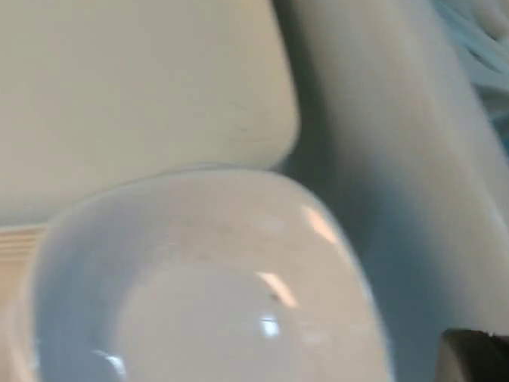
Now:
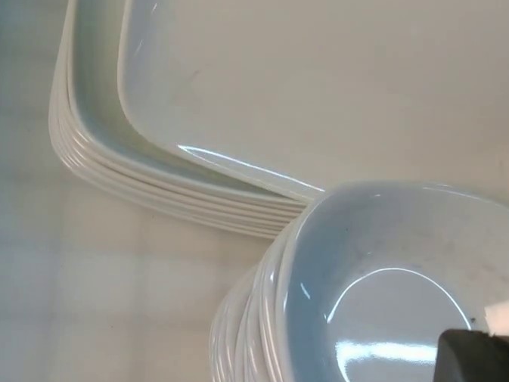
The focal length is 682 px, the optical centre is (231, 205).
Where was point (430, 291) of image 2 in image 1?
[221, 281]
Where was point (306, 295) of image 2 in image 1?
[66, 334]
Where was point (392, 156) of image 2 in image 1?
[199, 137]
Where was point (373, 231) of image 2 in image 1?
[132, 241]
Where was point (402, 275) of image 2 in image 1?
[185, 274]
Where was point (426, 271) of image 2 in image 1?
[212, 262]
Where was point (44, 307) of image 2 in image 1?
out of view
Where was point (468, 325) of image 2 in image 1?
[271, 304]
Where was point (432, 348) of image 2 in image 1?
[232, 342]
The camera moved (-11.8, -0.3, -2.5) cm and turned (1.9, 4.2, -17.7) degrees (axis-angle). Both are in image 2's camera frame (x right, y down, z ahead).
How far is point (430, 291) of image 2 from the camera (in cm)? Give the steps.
Same point in image 1: (221, 281)
Lens distortion: small
With the camera's turn undone = (221, 281) rotated by (-1.9, -4.2, 17.7) degrees = (145, 290)
Shift in x = 145 - 430 = -285 px
Pixels from centre = 145 - 231 = -86 px
Depth = (focal length * move right - pixels from centre * move ahead) / shift = (682 * (-11.8) - (-86) * (-2.5)) / (-285) = (-8047.6 - 215) / (-285) = -8262.6 / (-285) = 29.0 cm
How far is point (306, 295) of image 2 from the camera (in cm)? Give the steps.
Same point in image 1: (66, 334)
Lens distortion: small
With the camera's turn undone = (66, 334) rotated by (-1.9, -4.2, 17.7) degrees = (-24, 295)
Shift in x = -24 - 306 = -330 px
Pixels from centre = -24 - 231 = -255 px
Depth = (focal length * move right - pixels from centre * move ahead) / shift = (682 * (-11.8) - (-255) * (-2.5)) / (-330) = (-8047.6 - 637.5) / (-330) = -8685.1 / (-330) = 26.3 cm
